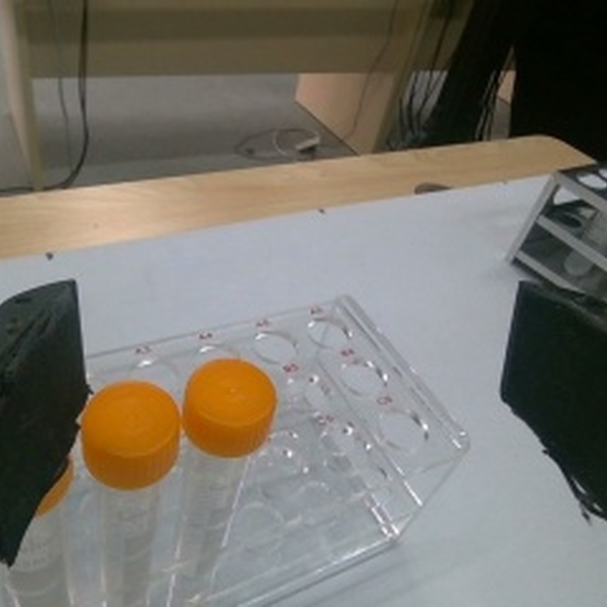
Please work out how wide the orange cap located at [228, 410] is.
2 cm.
